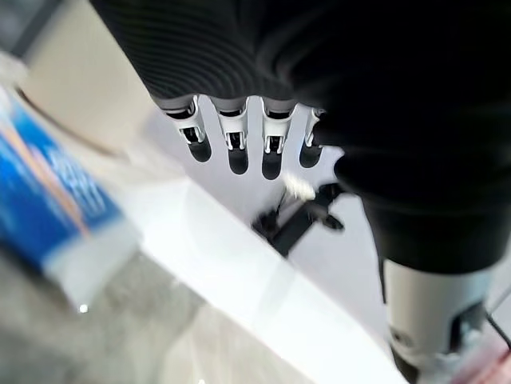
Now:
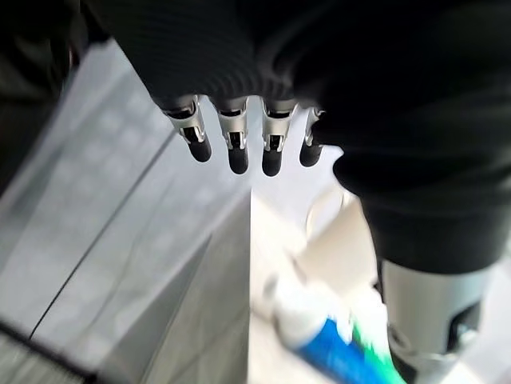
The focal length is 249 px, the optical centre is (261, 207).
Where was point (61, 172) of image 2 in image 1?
out of view
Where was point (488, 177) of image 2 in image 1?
on the gripper
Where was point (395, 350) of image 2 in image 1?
on the gripper
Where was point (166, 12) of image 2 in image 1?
on the gripper
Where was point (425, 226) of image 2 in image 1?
on the gripper
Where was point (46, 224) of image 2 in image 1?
out of view
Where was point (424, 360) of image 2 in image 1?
on the gripper
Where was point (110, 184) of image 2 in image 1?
out of view
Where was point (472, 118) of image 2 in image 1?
on the gripper
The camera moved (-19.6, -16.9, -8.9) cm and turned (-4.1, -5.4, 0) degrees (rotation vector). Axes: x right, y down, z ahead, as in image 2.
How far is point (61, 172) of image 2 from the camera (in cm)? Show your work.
Same point in image 1: out of view, so can't triangulate
Depth by eye ~ 54.6 cm
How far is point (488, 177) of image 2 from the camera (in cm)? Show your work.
Same point in image 1: it moves with the camera, so can't triangulate
Depth by eye ~ 4.8 cm
